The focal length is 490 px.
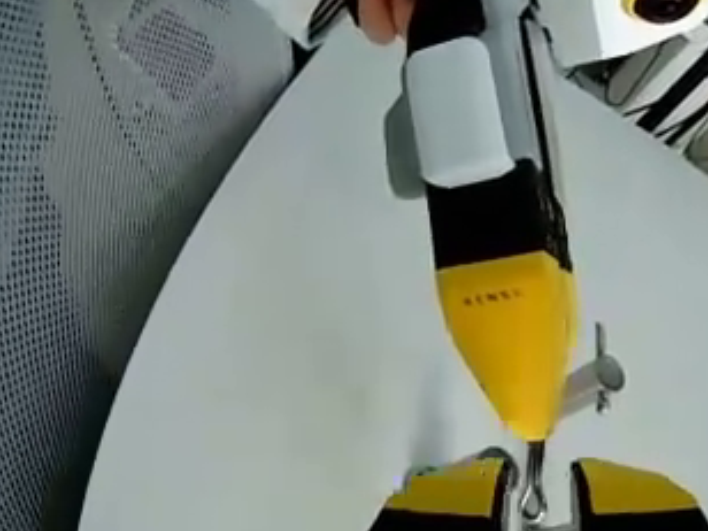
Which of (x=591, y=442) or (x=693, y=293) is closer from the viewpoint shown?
(x=591, y=442)

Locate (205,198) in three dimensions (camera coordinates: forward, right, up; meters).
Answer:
(0.294, -0.095, 0.039)

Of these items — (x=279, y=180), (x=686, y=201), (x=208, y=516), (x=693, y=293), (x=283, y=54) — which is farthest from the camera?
(x=686, y=201)

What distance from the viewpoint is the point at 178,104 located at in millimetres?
265

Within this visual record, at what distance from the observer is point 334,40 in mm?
377

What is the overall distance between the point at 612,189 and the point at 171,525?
430 mm

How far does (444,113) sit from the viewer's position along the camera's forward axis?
0.098m

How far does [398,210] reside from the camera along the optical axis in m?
0.302

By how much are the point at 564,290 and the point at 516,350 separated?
1.7cm

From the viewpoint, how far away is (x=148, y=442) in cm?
19.0

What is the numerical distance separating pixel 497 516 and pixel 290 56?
0.333 m

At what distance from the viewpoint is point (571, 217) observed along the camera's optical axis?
355 millimetres

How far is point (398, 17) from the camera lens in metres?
0.146

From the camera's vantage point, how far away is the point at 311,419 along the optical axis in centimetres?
21.8

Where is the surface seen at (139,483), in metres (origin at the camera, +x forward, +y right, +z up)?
(0.178, -0.098, -0.088)

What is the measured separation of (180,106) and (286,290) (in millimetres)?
126

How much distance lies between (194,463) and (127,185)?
14.6cm

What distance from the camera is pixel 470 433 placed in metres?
0.236

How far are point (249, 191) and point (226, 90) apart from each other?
73 mm

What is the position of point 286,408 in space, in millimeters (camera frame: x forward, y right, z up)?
(218, -34, -64)

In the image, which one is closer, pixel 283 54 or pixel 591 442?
pixel 591 442

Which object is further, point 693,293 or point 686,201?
point 686,201

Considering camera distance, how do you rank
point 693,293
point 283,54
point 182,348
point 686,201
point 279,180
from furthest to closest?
point 686,201
point 693,293
point 283,54
point 279,180
point 182,348
